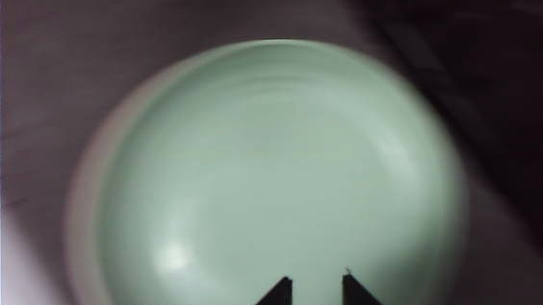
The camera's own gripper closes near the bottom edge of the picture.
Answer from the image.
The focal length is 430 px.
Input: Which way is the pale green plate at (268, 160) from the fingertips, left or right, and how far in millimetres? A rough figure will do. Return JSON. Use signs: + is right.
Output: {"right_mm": -31}
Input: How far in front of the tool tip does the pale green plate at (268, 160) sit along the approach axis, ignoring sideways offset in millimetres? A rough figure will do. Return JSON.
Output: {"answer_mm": 163}
